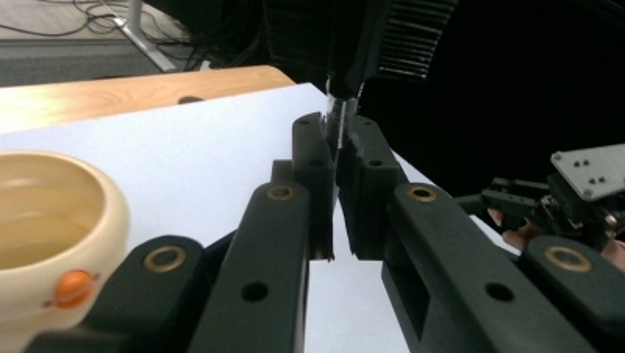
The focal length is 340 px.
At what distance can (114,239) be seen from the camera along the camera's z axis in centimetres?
18.9

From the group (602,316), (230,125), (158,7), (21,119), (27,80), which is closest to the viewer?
(602,316)

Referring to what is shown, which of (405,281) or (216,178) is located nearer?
(405,281)

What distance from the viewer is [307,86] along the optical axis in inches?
25.80

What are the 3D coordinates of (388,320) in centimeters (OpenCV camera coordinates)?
(7.5, 14.3, 33.6)

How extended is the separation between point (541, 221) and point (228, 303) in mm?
365

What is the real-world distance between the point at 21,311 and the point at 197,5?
2036 millimetres

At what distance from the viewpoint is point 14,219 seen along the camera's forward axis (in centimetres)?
22.2

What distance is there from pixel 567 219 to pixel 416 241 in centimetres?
31.9

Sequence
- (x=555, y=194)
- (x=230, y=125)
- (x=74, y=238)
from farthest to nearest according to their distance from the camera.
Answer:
1. (x=230, y=125)
2. (x=555, y=194)
3. (x=74, y=238)

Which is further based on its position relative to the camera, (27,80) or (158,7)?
(158,7)

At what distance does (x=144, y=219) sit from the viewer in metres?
0.309

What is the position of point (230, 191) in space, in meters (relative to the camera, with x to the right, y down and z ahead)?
(-0.091, 0.016, 0.376)

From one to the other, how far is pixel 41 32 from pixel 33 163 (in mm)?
1867

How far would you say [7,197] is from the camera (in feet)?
0.689

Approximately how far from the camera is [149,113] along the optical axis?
1.357 feet

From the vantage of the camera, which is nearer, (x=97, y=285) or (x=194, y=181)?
(x=97, y=285)

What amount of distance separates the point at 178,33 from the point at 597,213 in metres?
2.347

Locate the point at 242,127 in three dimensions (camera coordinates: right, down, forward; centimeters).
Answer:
(-9.7, -6.9, 47.2)

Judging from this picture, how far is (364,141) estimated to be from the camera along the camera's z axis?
0.098m

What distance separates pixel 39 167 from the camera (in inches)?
8.22

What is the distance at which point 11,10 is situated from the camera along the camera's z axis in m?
1.591

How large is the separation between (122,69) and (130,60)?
111 mm
